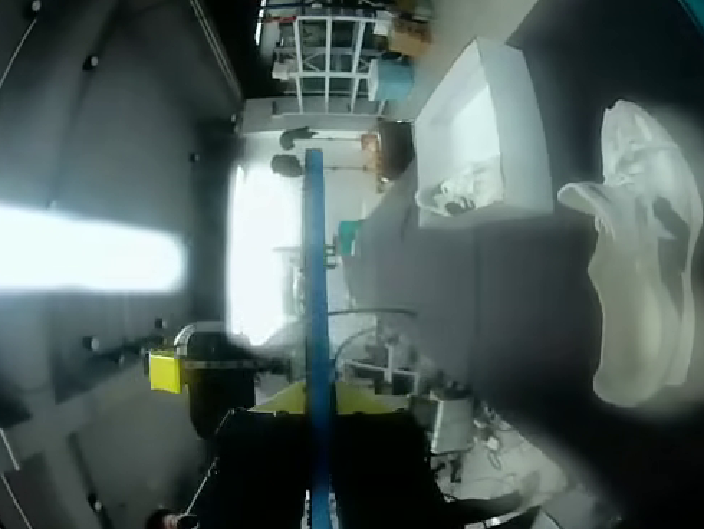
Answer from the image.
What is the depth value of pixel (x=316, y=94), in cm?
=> 448 cm.
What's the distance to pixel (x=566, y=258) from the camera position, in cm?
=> 35 cm.
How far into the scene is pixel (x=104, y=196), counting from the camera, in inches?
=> 79 in.
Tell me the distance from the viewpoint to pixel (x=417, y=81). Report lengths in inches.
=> 118 in.
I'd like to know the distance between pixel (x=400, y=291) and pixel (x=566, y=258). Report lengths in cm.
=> 96 cm.
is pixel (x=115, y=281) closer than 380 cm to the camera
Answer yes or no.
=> Yes.
